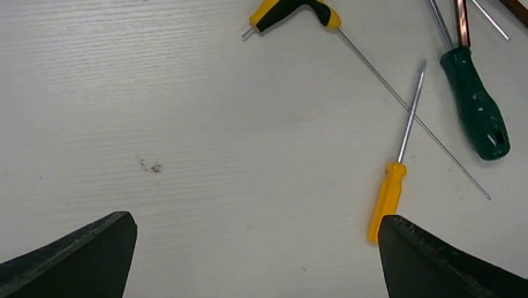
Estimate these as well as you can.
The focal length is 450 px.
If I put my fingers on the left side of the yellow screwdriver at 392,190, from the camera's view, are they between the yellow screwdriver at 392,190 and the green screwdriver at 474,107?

no

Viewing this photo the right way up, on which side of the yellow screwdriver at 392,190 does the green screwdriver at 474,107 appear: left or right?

right

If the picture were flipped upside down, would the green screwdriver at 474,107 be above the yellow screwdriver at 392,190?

no

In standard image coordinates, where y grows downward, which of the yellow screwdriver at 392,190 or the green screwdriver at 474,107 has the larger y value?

the yellow screwdriver

